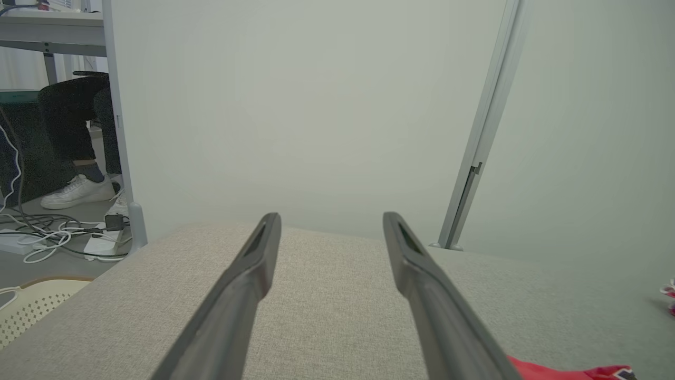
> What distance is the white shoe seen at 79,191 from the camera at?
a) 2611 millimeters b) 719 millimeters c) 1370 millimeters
c
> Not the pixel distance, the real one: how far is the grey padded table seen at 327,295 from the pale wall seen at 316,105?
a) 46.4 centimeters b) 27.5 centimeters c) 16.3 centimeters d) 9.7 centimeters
a
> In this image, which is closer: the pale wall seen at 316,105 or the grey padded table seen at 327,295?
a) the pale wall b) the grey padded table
b
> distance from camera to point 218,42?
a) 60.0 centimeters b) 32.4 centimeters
a
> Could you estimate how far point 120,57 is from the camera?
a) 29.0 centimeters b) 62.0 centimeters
b
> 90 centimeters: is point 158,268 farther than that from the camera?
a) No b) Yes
a
